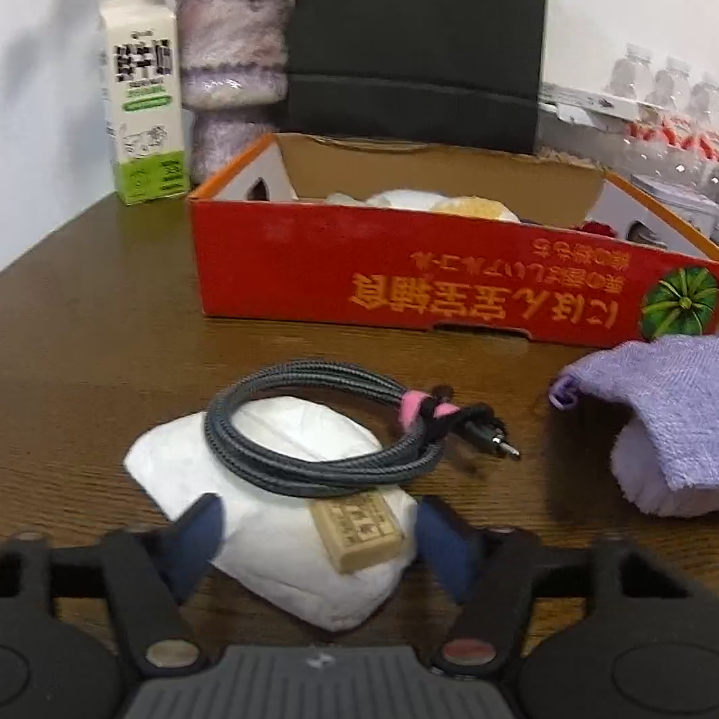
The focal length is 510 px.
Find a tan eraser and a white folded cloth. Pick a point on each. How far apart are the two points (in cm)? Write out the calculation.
Tan eraser: pixel (359, 530), depth ≈ 15.1 cm
White folded cloth: pixel (284, 540), depth ≈ 15.7 cm
Offset in the image plane ≈ 2.4 cm
Depth offset = 15.7 - 15.1 = 0.6 cm
Total distance = √(offset in the image plane² + depth offset²) = √(2.4² + 0.6²) = 2.5 cm
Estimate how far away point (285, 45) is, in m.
0.449
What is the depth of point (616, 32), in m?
0.446
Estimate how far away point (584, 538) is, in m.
0.169
